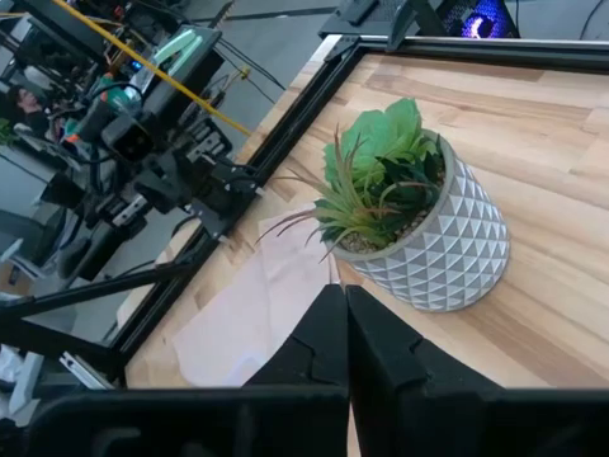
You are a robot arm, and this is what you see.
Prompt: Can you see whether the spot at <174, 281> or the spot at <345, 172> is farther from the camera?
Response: spot at <174, 281>

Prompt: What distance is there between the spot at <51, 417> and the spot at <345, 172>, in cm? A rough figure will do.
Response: 29

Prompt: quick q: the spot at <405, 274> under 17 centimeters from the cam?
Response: No

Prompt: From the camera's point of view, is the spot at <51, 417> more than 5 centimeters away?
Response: No

